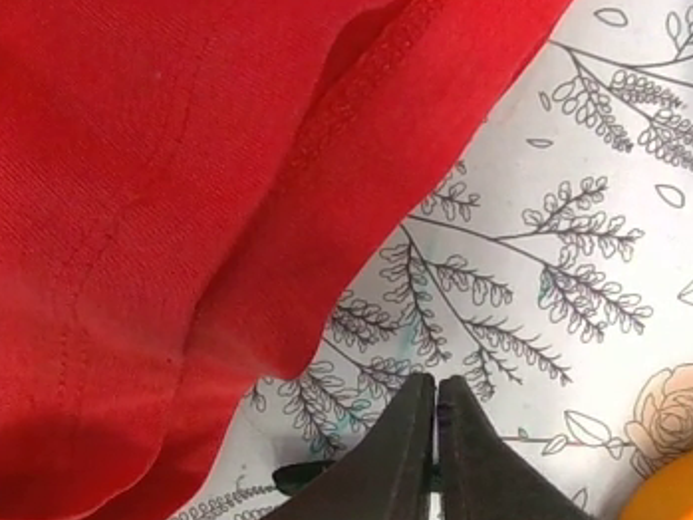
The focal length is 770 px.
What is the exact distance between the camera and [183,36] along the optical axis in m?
0.110

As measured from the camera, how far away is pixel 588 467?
6.35 inches

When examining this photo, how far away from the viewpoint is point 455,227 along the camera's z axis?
15.2 cm

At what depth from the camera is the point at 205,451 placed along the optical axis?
158mm

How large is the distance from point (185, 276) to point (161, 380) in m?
0.038

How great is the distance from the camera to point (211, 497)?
0.164 metres

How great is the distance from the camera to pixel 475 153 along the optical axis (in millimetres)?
150

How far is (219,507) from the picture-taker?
16.5 cm

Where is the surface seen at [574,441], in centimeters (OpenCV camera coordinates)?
(4.9, 3.9, 16.0)

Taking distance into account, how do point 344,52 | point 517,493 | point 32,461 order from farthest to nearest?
1. point 32,461
2. point 344,52
3. point 517,493

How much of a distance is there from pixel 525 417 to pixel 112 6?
108mm

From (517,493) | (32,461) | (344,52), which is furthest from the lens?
(32,461)

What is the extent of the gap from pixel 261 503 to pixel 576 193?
0.092 meters

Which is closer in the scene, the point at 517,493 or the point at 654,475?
the point at 517,493

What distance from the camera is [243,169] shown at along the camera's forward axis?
0.107 m

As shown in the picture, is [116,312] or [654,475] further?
[654,475]

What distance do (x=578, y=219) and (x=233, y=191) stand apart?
7.5 cm

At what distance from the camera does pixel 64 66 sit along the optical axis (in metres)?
0.120

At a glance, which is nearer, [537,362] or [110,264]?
[110,264]

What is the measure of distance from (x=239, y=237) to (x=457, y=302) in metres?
0.061

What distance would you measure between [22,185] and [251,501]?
0.081 m

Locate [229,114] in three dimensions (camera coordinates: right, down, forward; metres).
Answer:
(-0.015, -0.019, 0.107)

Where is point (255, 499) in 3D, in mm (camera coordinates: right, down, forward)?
(-19, 51, 165)
